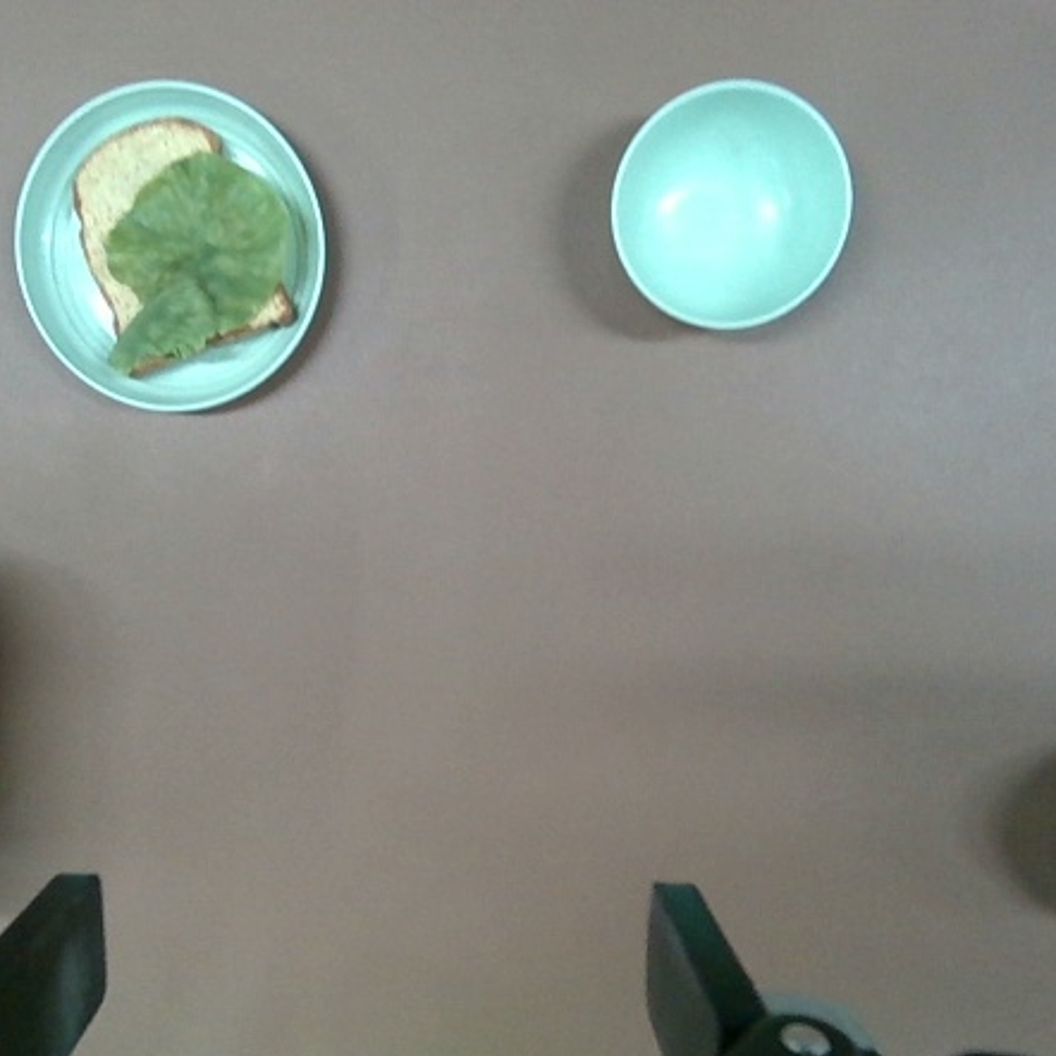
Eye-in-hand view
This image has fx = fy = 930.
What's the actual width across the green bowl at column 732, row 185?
13.5 cm

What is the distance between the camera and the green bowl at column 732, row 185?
56.1 cm

